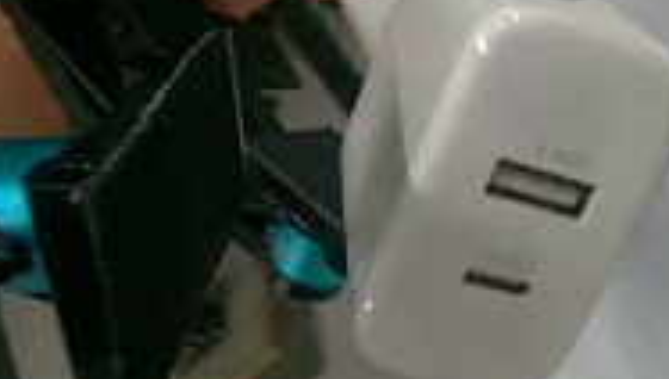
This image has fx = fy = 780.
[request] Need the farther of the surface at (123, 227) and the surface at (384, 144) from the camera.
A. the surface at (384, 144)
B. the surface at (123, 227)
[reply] A. the surface at (384, 144)
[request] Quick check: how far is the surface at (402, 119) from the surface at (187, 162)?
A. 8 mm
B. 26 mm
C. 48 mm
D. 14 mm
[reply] B. 26 mm
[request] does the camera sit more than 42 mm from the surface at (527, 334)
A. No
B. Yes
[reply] B. Yes
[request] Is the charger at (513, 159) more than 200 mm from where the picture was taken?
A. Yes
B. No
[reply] B. No
